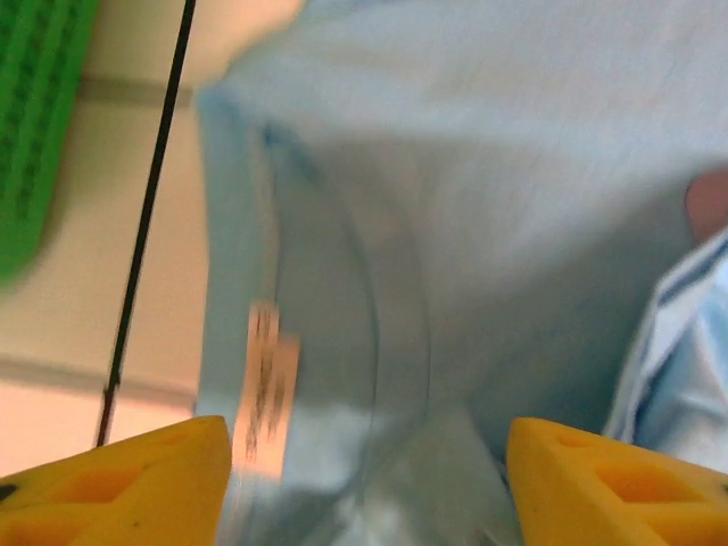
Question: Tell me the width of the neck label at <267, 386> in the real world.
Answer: 0.016 m.

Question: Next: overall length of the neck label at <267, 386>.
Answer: 0.051 m.

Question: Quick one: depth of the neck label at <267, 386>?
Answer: 0.140 m.

